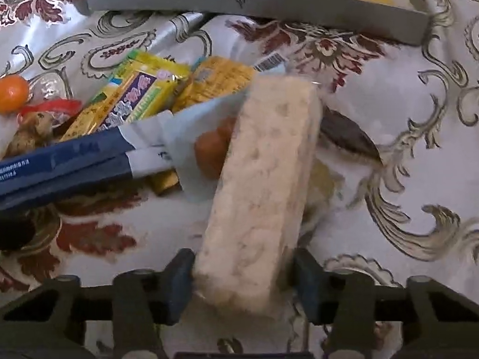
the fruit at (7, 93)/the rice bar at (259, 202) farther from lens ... The fruit
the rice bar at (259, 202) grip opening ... 4 centimetres
